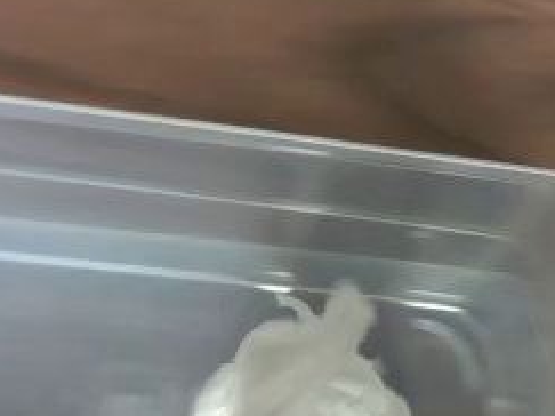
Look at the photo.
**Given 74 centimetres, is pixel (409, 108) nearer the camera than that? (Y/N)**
Y

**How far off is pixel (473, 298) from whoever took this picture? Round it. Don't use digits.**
Twenty-seven centimetres

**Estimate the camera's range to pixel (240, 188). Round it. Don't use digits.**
Twenty-nine centimetres

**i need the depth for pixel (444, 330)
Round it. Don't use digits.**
Twenty-six centimetres

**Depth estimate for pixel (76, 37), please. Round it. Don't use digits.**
Thirty-two centimetres

